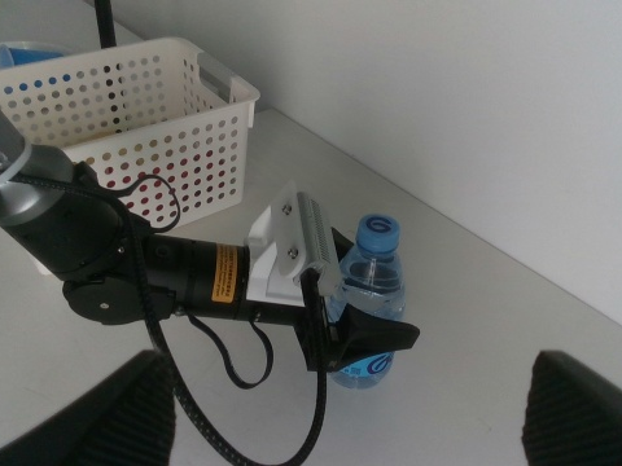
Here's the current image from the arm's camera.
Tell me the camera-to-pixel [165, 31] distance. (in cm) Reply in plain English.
Around 102.6 cm.
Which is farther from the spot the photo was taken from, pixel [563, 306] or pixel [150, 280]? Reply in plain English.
Pixel [563, 306], I'd say.
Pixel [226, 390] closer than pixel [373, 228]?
No.
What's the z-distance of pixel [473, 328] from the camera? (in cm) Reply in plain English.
Roughly 59.3 cm from the viewpoint.
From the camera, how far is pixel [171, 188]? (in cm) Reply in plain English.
Roughly 61.2 cm.
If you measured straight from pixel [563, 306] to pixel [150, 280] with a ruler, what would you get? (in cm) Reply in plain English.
They're about 45.1 cm apart.
